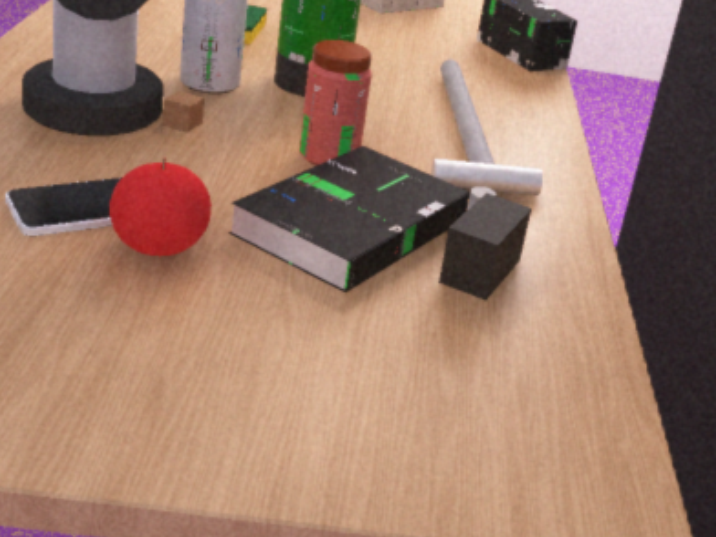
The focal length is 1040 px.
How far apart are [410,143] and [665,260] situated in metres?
0.623

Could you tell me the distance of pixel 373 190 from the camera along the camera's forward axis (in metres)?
0.940

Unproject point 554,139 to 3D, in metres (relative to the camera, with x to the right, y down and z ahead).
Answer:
(0.226, -0.148, 1.176)

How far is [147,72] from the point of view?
3.596 feet

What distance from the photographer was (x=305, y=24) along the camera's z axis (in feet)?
3.750

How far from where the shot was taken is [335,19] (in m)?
1.141

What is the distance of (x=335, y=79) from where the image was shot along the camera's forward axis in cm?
98.1

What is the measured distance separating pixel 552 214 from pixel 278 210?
286 mm

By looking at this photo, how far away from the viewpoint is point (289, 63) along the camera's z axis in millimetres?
1175

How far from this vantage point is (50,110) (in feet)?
3.343

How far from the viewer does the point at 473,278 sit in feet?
2.815

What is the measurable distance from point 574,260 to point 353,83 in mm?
268

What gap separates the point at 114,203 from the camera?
2.731 feet

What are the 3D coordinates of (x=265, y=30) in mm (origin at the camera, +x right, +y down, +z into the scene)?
(-122, -313, 1364)

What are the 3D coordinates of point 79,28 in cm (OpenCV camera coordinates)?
(-26.1, -22.7, 100.0)
